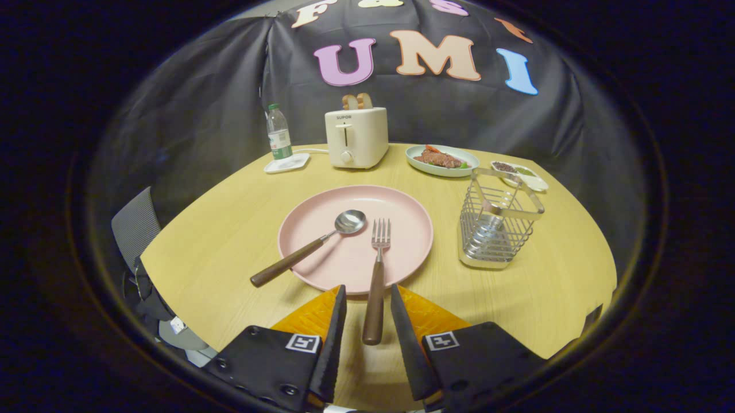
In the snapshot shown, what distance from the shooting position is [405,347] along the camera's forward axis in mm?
71

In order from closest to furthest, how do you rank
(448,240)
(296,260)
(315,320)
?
(315,320)
(296,260)
(448,240)

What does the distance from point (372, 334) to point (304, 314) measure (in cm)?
4.5

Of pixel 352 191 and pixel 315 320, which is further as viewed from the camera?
pixel 352 191

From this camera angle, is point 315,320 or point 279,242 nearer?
point 315,320

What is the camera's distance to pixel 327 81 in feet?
2.004

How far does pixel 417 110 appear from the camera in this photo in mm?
640

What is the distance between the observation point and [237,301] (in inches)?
6.39

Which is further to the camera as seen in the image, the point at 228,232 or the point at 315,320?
the point at 228,232

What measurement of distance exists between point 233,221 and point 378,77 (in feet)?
2.544

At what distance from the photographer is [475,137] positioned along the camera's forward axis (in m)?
0.637

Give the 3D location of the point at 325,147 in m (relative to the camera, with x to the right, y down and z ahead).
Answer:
(-0.174, -0.294, 0.660)

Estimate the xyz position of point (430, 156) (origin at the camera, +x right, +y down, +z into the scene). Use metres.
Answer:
(0.146, -0.166, 0.431)

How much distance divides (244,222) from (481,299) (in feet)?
1.335

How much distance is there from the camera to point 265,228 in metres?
0.288

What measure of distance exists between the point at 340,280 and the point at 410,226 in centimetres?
12.9

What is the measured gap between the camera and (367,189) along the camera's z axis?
32.4 cm

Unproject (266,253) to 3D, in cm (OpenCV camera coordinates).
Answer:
(-15.3, 6.5, 23.9)

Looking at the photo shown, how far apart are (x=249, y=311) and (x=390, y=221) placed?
241 millimetres

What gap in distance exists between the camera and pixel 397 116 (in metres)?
0.679

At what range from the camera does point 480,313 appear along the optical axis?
14.9 centimetres

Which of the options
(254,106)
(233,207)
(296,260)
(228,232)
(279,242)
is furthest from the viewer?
(254,106)

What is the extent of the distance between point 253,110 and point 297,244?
3.116ft
